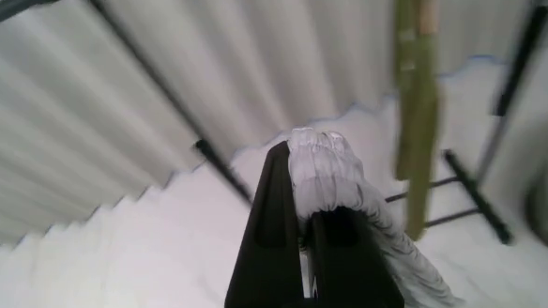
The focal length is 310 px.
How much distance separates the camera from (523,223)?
105.8 cm

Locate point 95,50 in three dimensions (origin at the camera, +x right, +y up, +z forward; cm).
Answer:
(-64.2, 37.3, 107.4)

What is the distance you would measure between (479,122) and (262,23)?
101.3cm

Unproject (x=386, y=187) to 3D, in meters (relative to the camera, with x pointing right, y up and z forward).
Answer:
(0.477, -0.142, 1.294)

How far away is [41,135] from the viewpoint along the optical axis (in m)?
1.25

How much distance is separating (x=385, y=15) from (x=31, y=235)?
7.517 ft

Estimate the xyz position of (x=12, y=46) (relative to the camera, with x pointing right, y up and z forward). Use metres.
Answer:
(-0.864, 0.356, 0.980)

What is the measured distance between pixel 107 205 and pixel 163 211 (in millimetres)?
384

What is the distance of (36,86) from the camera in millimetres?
1084

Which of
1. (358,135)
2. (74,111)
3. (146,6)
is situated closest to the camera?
(146,6)

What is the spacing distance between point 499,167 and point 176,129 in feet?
4.54

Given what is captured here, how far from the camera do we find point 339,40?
1.28 meters

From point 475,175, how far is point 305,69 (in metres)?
0.81

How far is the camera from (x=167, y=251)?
1.47 metres

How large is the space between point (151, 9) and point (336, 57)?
2.490 feet

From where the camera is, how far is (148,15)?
3.383 ft

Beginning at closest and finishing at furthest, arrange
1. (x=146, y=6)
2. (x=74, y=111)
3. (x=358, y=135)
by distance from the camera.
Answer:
(x=146, y=6) < (x=74, y=111) < (x=358, y=135)

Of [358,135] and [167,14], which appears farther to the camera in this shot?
[358,135]

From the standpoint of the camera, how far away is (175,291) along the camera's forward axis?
1341 mm

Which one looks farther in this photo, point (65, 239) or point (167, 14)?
point (65, 239)

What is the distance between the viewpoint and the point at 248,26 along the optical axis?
1.11 m

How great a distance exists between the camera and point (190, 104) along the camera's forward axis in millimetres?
1357
